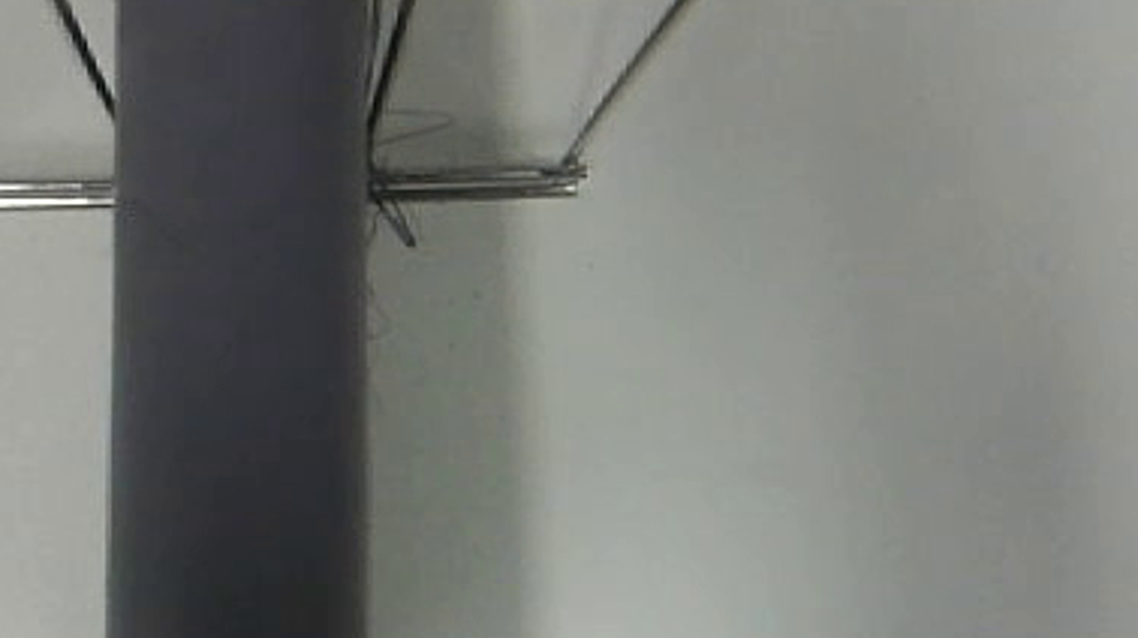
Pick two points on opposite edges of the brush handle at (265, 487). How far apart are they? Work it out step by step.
Actual size ≈ 2.7 cm
Edges: (109, 487), (365, 487)
Size in the image = 365 - 109 = 256 px
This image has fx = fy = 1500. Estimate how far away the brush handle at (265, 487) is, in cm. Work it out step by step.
Depth = focal length * actual size / size in the image = 1500 * 2.7 / 256 = 15.8 cm
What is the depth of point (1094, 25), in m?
0.278
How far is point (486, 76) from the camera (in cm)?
26.5
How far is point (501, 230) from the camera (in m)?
0.266
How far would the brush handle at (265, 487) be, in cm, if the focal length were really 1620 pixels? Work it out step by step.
Depth = focal length * actual size / size in the image = 1620 * 2.7 / 256 = 17.1 cm
